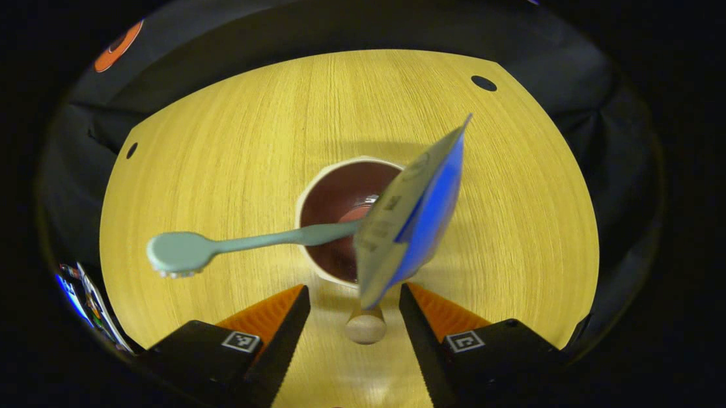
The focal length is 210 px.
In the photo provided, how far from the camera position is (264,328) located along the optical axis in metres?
0.079

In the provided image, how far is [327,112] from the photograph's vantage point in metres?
0.292

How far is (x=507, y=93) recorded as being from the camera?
11.69 inches

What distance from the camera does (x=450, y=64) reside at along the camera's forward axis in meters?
0.306

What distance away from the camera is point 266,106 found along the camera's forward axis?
11.85 inches

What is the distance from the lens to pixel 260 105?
0.992 feet

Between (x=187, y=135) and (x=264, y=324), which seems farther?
(x=187, y=135)

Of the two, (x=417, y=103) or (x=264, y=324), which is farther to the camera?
(x=417, y=103)

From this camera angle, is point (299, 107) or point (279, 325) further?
point (299, 107)

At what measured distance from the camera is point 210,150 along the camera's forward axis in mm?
287

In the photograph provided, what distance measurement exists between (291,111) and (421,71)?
25.3cm

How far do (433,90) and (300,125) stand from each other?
0.773 ft

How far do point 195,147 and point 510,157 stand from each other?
56.9 centimetres

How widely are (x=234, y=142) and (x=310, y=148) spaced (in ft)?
0.476

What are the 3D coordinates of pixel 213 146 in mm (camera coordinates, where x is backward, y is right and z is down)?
(-288, -267, -119)

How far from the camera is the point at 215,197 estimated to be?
10.84 inches

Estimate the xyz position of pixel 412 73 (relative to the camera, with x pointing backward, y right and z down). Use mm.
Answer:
(-306, 93, -275)

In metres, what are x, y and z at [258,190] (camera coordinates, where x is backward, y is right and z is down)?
(-0.275, -0.151, -0.022)

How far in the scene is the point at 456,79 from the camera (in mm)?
302

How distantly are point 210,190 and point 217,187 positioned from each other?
0.057 feet

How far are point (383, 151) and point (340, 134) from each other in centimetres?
6.8
